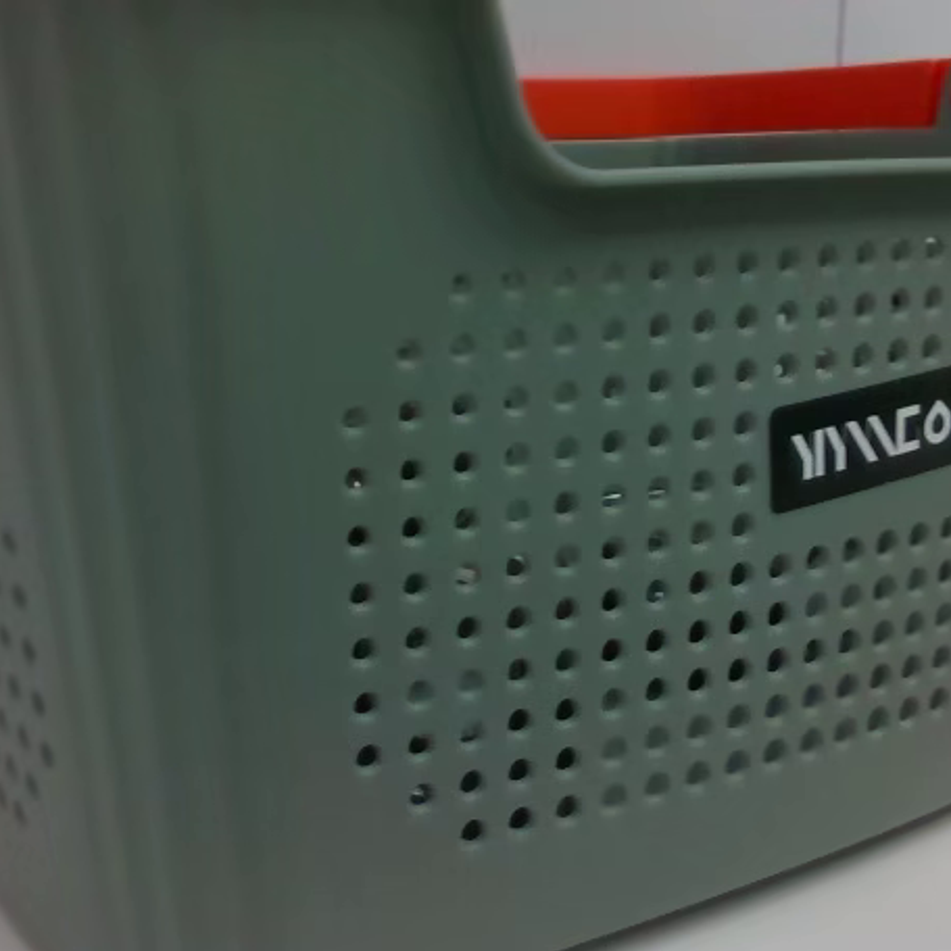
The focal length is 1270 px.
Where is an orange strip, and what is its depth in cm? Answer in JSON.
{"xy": [730, 101], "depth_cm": 51.5}
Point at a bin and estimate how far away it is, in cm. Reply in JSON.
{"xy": [468, 624], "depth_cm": 22.8}
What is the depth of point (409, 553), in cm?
21.9
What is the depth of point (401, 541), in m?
0.218
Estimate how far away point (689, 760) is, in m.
0.258
